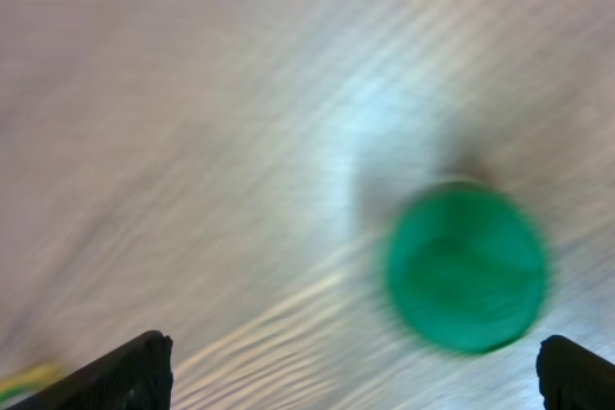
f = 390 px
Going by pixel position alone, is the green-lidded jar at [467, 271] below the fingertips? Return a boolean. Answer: false
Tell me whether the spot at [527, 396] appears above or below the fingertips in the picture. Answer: below
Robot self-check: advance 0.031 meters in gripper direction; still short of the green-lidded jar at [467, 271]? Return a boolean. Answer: true
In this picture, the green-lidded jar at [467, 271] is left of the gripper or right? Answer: right
